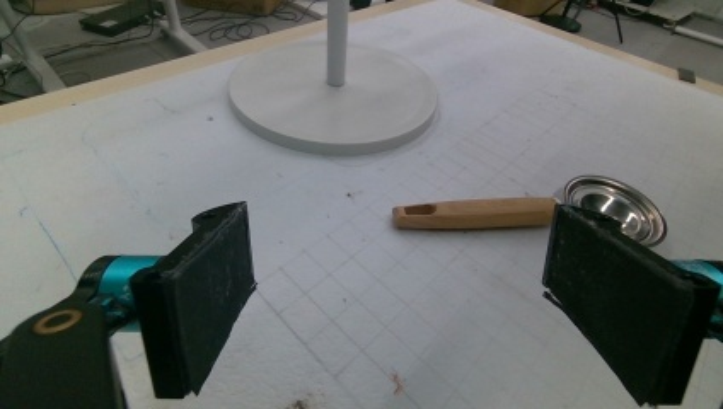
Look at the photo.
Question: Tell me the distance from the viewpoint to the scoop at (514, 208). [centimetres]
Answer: 26.1 centimetres

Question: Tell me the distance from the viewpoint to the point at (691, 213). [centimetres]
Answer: 30.3 centimetres

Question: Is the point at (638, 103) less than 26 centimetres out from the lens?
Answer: No

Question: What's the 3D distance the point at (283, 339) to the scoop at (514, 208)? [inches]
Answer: 6.9 inches

